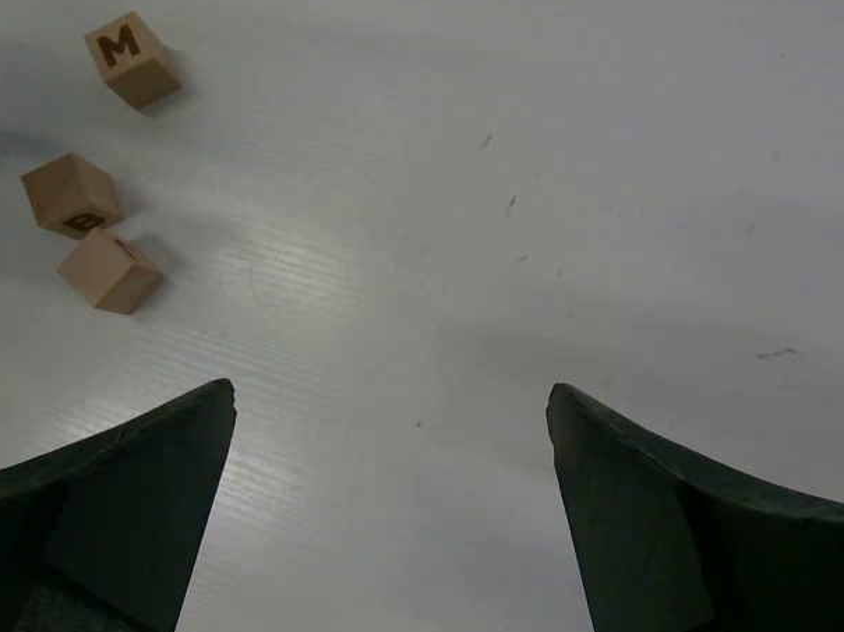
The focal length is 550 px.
The wood block at (x=133, y=60) right or left of gripper?
Answer: left
To back off from the plain block at (x=73, y=200), should the gripper slide right or left?
Answer: right
On the screen, to get to the plain block at (x=73, y=200), which vertical direction does the wood block at (x=133, y=60) need to take?
Answer: down
